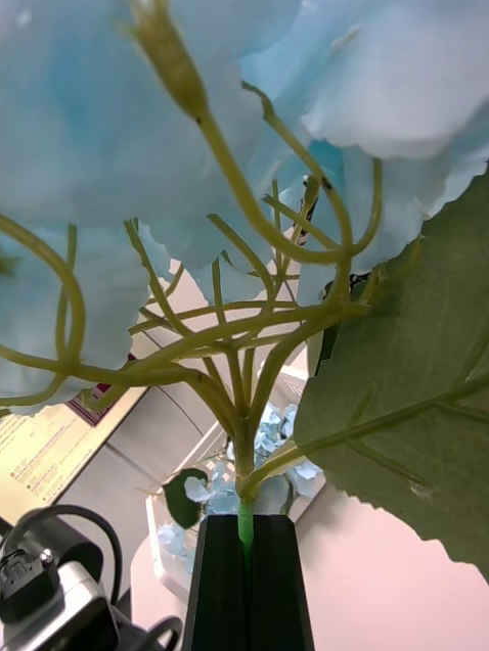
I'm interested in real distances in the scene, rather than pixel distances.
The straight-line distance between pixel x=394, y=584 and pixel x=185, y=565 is 0.321 metres.
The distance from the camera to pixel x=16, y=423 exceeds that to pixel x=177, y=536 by 1.094 metres.
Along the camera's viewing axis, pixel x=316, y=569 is 0.512 metres out.
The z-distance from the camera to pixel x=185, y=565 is 0.604 metres.
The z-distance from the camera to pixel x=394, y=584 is 0.421 metres.
